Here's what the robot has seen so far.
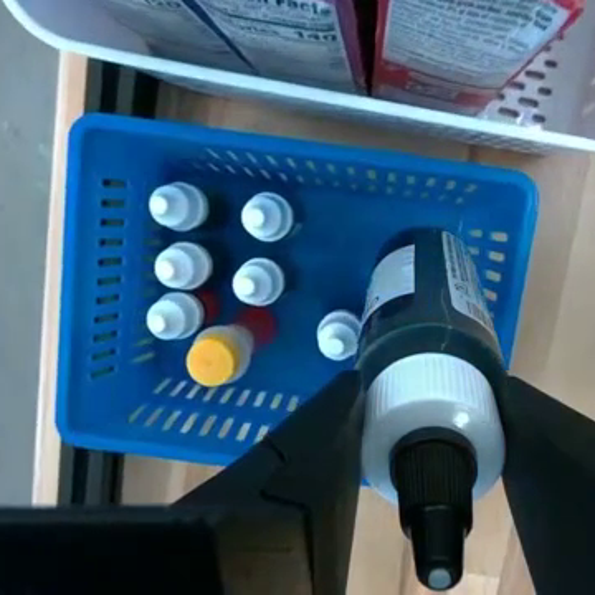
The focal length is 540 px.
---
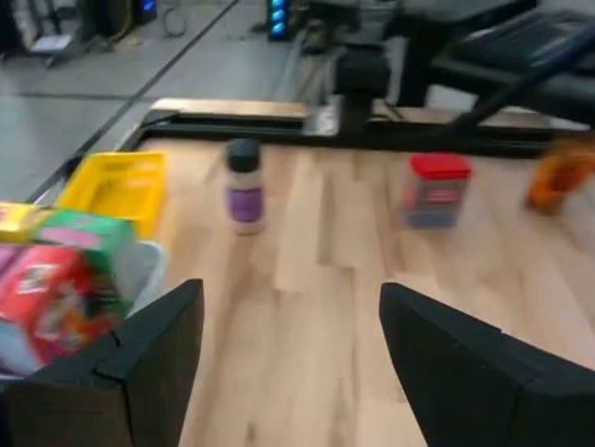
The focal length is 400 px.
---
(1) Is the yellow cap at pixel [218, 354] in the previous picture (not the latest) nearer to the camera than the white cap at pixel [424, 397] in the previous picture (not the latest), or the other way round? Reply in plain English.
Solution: The white cap is closer.
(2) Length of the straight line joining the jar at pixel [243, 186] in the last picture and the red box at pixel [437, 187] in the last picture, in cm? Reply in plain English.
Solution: 23 centimeters or so.
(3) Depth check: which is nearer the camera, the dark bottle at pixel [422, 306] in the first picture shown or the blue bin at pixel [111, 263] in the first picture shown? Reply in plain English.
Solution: The dark bottle, by the look of it.
